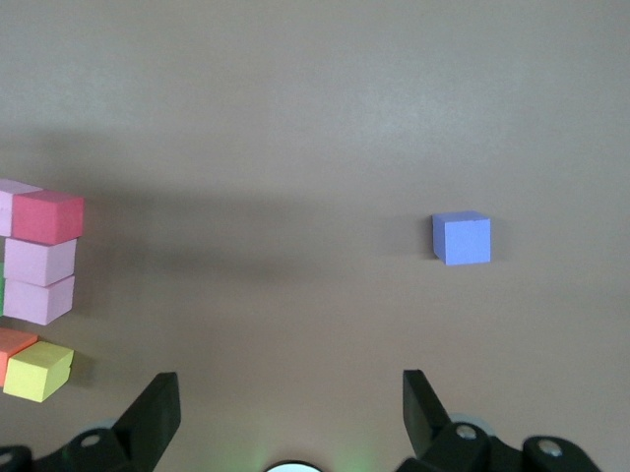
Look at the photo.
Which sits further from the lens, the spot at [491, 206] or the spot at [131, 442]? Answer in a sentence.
When the spot at [131, 442] and the spot at [491, 206] are compared by camera distance, the farther is the spot at [491, 206].
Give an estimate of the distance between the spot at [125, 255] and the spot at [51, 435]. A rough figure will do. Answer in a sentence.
The real-world distance between the spot at [125, 255] and the spot at [51, 435] is approximately 37 centimetres.
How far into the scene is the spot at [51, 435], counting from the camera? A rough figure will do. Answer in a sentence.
The spot at [51, 435] lies at roughly 66 centimetres from the camera.
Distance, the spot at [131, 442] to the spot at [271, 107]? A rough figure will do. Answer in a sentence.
The distance from the spot at [131, 442] to the spot at [271, 107] is 48 centimetres.
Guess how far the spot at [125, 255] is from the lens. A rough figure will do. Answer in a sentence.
The camera is separated from the spot at [125, 255] by 58 centimetres.
